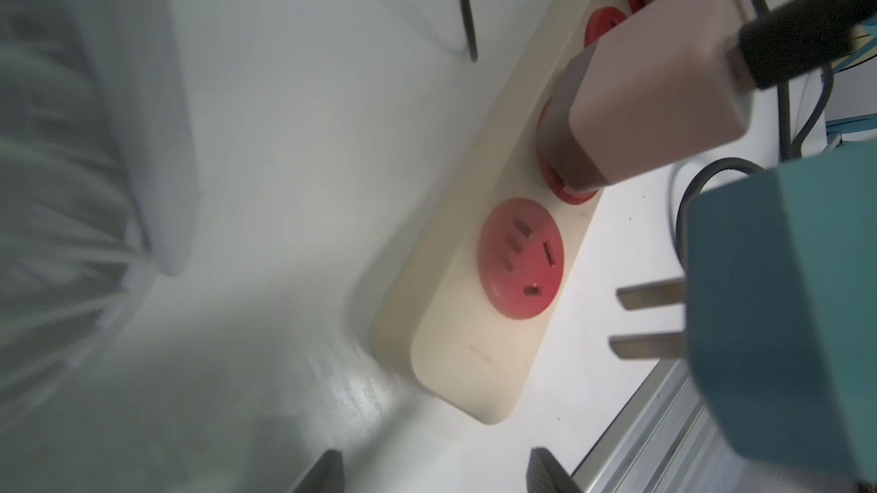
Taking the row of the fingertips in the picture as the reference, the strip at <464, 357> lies above it.
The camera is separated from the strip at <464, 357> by 10 centimeters.
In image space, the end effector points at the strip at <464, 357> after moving up.
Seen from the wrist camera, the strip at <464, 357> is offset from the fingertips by 1 centimeter right.
